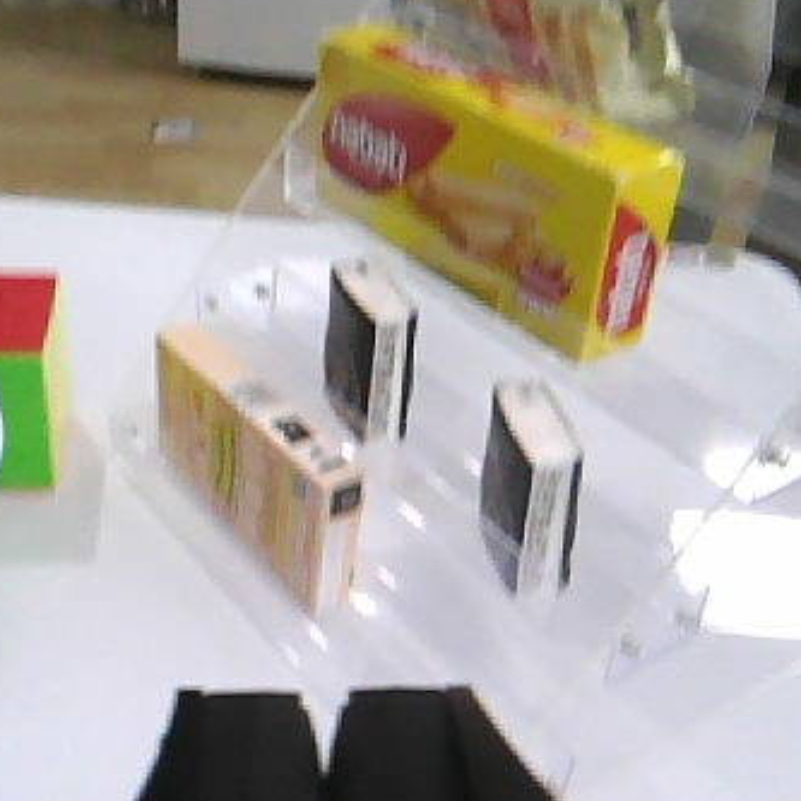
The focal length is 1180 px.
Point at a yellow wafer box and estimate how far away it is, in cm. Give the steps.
Pixel: (532, 198)
Edges: (445, 272), (528, 86)
Size in the image = sqrt((528 - 445)^2 + (272 - 86)^2) = 204 px
Actual size ≈ 8.7 cm
Distance from the camera = focal length * actual size / size in the image = 1180 * 8.7 / 204 = 50.3 cm
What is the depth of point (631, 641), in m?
0.446
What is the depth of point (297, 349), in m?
0.598
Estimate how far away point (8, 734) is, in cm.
50.3
